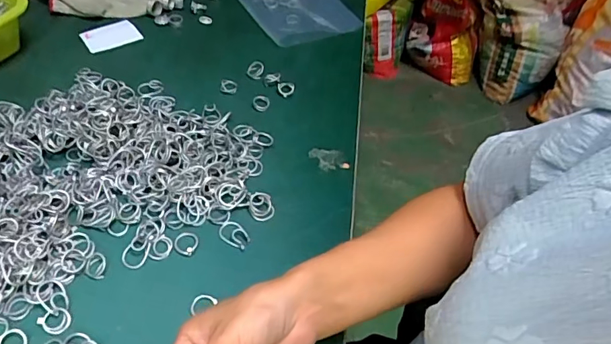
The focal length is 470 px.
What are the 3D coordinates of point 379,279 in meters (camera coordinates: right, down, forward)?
(0.054, 0.080, 0.362)

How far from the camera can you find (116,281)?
1.334ft

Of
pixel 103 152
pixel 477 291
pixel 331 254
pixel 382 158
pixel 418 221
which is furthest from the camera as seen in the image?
pixel 382 158

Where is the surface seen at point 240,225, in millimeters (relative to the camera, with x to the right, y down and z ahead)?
(-64, 52, 451)

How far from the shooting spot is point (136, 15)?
0.66 meters

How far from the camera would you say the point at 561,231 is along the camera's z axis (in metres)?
0.24

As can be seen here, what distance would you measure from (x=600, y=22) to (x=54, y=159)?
1.68 m

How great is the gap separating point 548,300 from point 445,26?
62.95 inches

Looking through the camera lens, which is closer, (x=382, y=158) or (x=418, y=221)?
(x=418, y=221)

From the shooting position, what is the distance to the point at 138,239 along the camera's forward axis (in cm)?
42.7

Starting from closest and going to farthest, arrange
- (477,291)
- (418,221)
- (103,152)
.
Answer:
(477,291)
(418,221)
(103,152)

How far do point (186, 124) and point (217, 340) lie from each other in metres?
0.29

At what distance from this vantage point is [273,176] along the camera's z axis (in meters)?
0.50

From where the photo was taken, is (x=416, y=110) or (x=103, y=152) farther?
(x=416, y=110)

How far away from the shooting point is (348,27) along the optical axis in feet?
2.27

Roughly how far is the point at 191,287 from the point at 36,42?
439 millimetres

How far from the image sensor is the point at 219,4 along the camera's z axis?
2.309ft

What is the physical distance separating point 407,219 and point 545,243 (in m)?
0.16

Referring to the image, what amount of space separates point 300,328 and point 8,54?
52.9 cm

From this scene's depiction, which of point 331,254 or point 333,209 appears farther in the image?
point 333,209

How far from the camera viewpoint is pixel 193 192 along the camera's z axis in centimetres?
45.7

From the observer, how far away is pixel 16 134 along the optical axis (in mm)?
472

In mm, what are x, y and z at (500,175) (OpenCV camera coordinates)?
(143, 2, 360)
